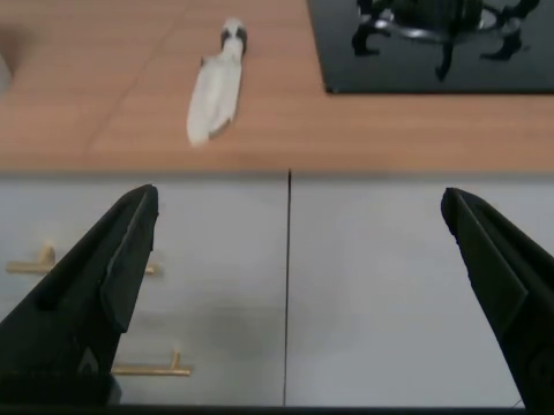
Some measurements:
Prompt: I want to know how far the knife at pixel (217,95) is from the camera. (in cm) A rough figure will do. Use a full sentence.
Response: The knife at pixel (217,95) lies at roughly 31 centimeters from the camera.

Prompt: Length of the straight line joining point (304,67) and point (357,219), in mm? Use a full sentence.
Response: The direct distance between point (304,67) and point (357,219) works out to 160 millimeters.

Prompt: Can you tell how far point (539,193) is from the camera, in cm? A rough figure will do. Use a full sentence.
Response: Looking through the camera, point (539,193) is about 32 centimeters away.

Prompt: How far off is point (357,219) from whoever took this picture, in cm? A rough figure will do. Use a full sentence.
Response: The depth of point (357,219) is 35 centimeters.

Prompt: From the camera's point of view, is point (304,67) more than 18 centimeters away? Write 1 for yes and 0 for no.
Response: 1

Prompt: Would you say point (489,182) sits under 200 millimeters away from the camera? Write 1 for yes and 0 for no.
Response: 0

